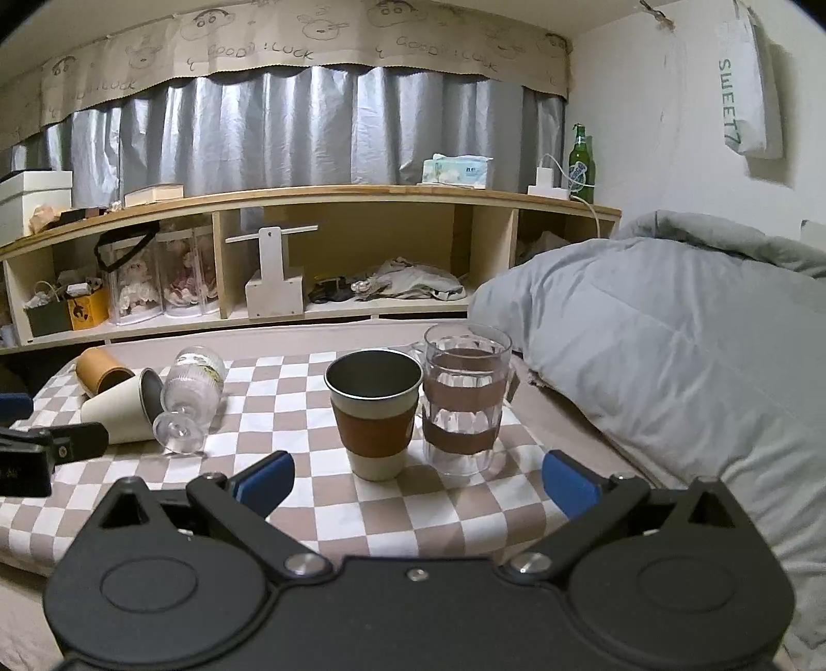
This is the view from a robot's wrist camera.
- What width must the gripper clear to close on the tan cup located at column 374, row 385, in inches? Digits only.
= 2.8
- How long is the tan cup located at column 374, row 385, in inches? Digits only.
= 4.7
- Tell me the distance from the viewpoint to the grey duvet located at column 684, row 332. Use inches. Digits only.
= 17.2
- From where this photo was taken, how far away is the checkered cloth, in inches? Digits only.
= 12.4
